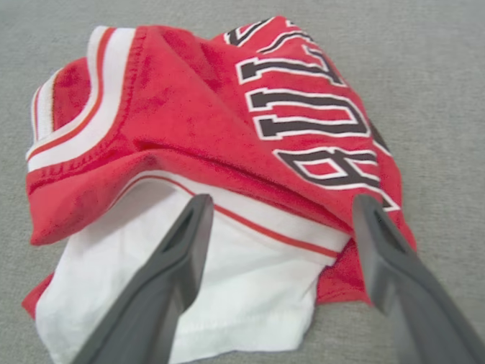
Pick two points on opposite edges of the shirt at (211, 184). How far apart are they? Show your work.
True size: about 16.4 cm
Opposite edges: (199, 37), (225, 353)
Size in the image = sqrt((225 - 199)^2 + (353 - 37)^2) = 317 px
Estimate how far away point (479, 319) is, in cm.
17.5
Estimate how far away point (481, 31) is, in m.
0.279
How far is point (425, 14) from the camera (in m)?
0.295
